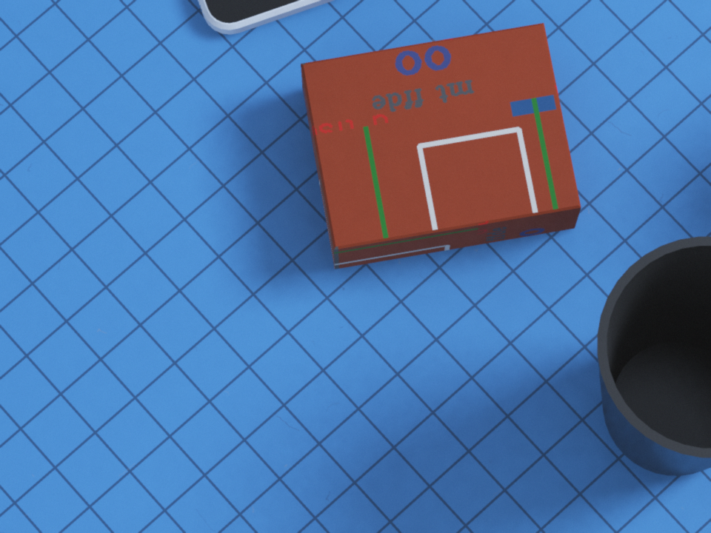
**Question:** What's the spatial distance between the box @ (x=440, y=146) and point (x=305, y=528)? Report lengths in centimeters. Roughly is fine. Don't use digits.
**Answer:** Fourteen centimetres

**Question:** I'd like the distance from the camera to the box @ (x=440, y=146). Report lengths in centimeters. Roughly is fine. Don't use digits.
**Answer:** Ninety-two centimetres

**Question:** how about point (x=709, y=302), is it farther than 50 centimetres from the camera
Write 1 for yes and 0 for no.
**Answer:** 1

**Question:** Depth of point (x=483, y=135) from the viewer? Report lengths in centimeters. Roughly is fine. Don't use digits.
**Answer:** Ninety-three centimetres

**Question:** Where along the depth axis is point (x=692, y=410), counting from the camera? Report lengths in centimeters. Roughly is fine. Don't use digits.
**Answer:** Ninety-three centimetres

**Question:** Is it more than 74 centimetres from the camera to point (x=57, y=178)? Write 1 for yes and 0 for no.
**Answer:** 1

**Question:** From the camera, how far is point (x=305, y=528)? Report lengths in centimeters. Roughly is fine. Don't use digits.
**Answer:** Ninety-two centimetres

